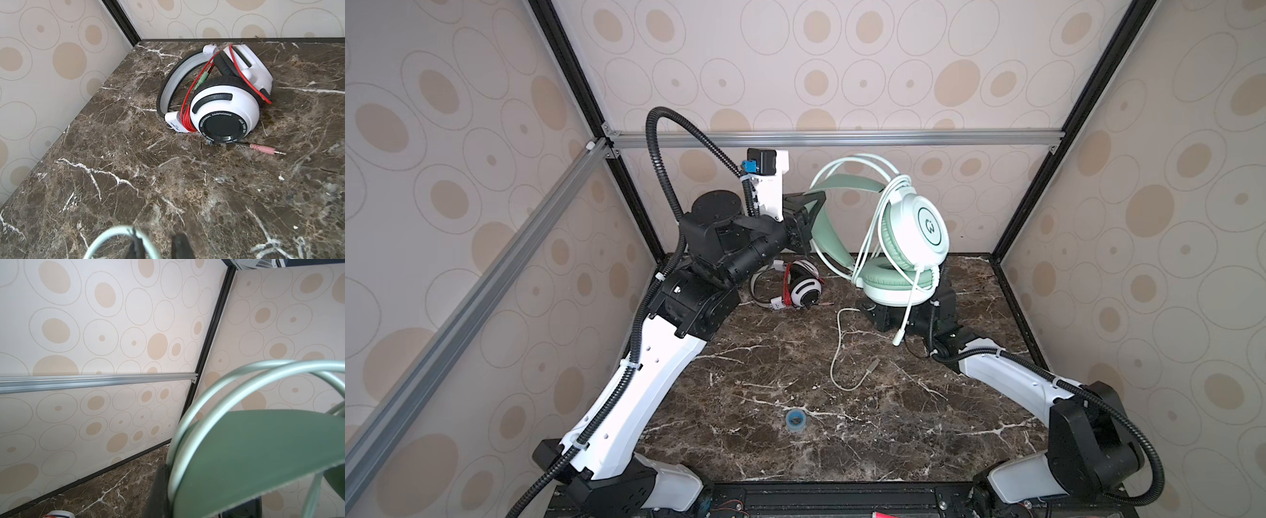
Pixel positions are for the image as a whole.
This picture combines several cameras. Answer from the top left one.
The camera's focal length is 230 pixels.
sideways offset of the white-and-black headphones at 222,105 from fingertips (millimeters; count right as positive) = 86
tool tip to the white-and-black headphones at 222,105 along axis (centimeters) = 21.1
